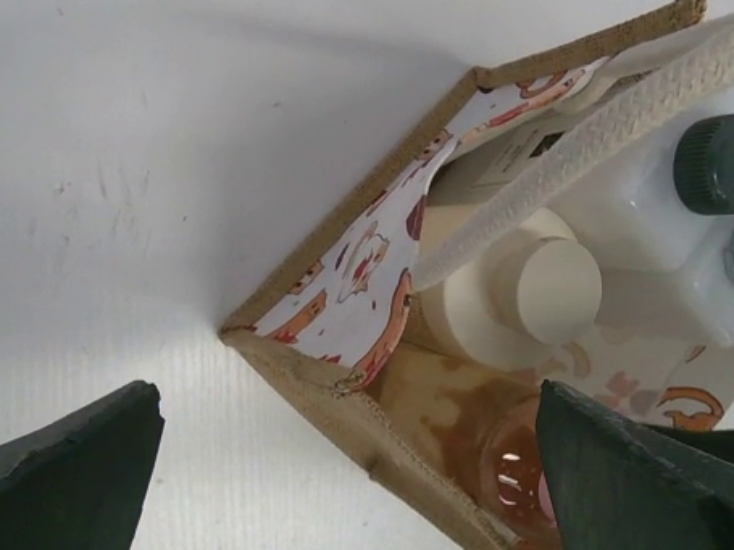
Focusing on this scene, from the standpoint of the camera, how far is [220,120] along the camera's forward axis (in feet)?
1.082

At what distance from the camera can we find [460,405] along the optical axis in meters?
0.235

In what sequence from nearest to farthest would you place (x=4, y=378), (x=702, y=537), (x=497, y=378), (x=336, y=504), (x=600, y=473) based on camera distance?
(x=702, y=537), (x=600, y=473), (x=497, y=378), (x=4, y=378), (x=336, y=504)

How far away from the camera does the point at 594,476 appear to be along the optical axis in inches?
4.40

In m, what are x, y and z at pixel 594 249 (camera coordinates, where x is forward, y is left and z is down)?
(0.256, -0.091, -0.010)

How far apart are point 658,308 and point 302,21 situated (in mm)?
230

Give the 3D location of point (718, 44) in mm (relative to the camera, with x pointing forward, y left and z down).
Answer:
(123, -66, -44)

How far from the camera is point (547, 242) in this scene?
0.745ft

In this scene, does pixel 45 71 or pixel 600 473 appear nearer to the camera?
pixel 600 473

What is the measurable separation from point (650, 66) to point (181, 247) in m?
0.226

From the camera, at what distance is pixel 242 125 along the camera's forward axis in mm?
334

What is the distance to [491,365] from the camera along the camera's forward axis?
0.820 feet

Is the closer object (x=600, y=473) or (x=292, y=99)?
(x=600, y=473)

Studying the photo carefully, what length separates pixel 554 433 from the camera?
13.5 centimetres

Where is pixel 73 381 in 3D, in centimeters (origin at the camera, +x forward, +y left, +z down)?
(30.8, 14.7, 5.3)

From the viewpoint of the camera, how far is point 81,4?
0.990 ft

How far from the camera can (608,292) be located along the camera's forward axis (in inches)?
10.91

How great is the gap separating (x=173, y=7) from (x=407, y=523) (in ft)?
1.051

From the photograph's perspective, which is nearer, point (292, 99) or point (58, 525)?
point (58, 525)

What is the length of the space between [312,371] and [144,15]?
0.206 m

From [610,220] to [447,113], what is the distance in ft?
0.528

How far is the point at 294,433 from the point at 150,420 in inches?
8.78

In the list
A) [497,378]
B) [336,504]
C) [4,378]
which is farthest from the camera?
[336,504]
